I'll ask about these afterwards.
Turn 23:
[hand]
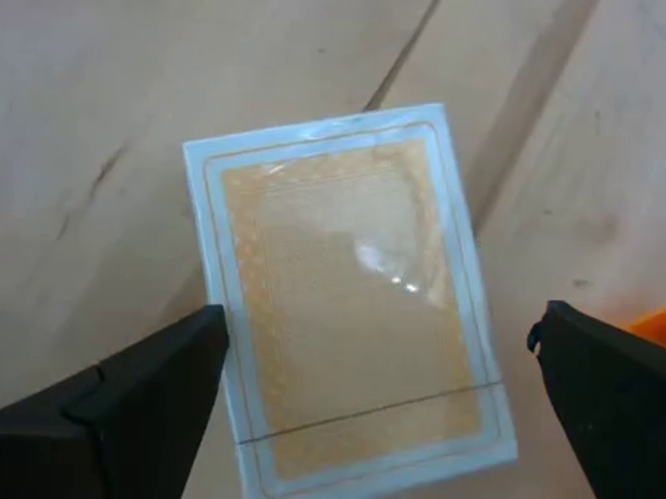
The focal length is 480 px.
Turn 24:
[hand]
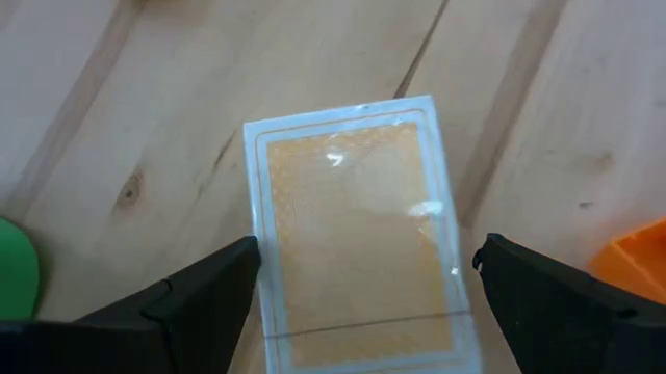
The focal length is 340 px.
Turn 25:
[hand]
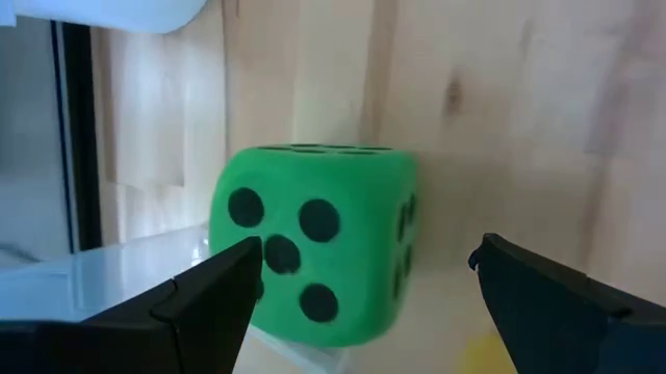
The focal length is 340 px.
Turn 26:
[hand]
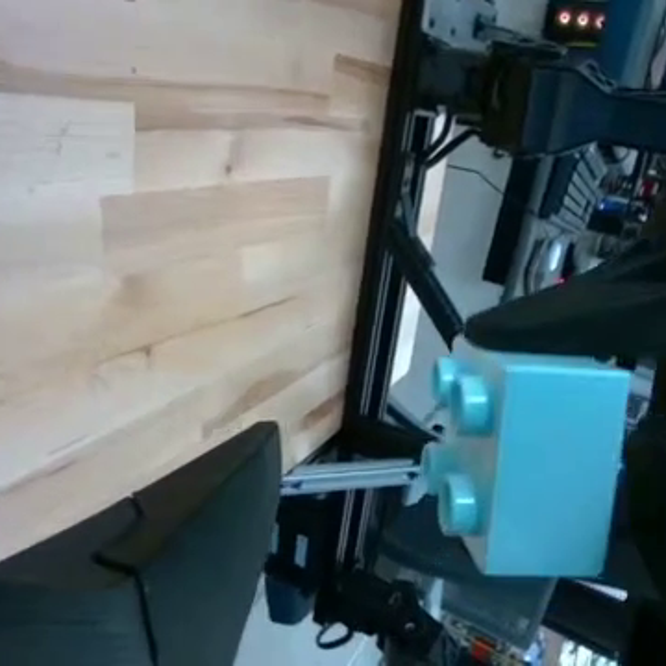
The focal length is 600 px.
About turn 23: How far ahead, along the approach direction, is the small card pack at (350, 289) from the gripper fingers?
0.6 cm.
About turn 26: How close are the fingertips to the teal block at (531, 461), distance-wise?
2.4 cm.
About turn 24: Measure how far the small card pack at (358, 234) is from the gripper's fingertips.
0.5 cm.
